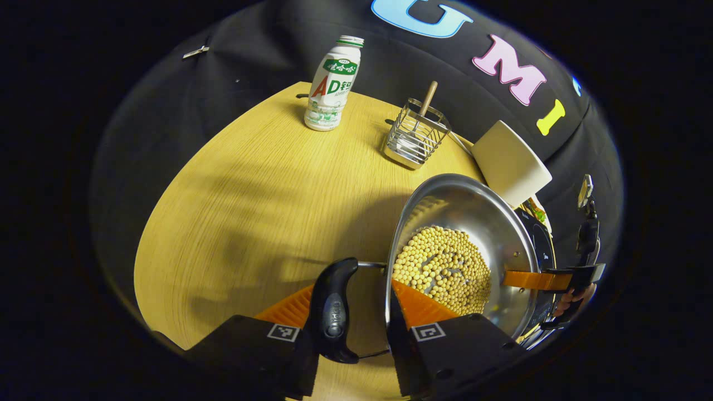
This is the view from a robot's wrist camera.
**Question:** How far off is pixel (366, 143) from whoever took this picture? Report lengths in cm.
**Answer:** About 29.6cm.

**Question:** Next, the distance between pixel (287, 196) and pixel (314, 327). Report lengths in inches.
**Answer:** Just about 6.1in.

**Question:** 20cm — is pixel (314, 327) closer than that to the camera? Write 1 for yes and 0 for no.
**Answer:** 1

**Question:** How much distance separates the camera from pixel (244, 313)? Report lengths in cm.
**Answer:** I'd estimate 10.7cm.

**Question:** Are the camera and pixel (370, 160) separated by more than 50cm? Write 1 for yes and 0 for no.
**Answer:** 0

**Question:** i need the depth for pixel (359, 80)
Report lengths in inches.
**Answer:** The camera is 17.3in from pixel (359, 80).

